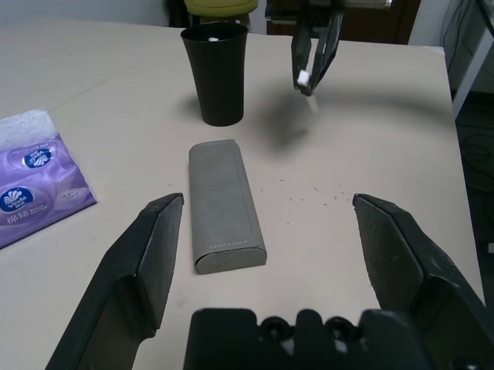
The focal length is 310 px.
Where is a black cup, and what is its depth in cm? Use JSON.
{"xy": [214, 72], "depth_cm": 35.9}
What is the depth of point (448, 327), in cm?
7.3
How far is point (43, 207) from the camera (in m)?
0.276
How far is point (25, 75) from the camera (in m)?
0.585
